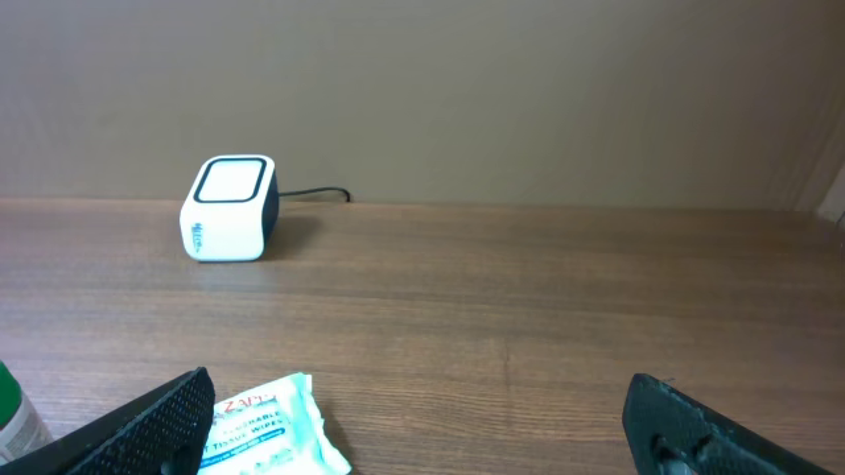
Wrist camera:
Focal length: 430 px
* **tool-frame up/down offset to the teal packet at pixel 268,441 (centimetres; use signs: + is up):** -14
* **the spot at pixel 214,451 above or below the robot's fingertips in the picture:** below
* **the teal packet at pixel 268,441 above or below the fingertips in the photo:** below
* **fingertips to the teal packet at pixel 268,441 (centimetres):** 19
